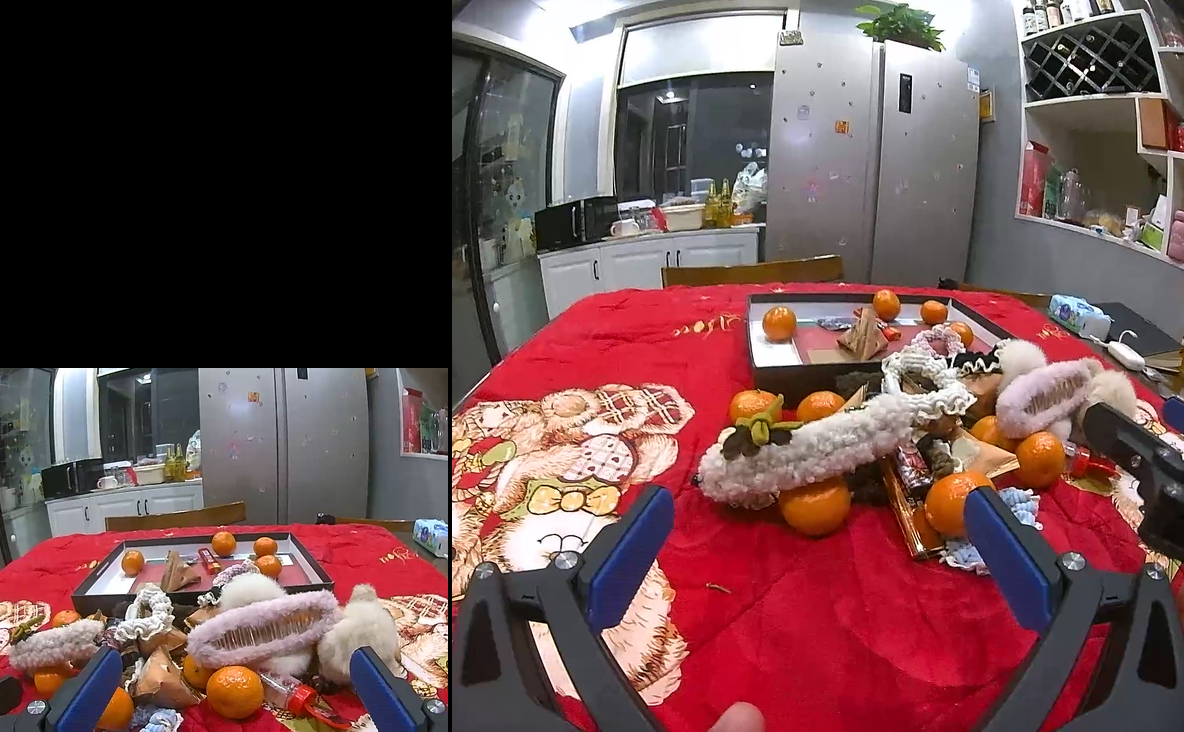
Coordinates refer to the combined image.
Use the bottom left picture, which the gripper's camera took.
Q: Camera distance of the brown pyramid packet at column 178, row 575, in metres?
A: Maybe 0.361 m.
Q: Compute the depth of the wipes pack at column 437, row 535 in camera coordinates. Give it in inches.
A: Somewhere near 18.3 in.
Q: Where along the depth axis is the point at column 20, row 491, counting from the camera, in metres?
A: I'd say 1.690 m.
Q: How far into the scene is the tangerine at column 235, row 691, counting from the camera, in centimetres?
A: Approximately 16.6 cm.
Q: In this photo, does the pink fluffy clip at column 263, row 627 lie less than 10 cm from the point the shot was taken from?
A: nope
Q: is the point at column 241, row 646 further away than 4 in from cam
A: yep
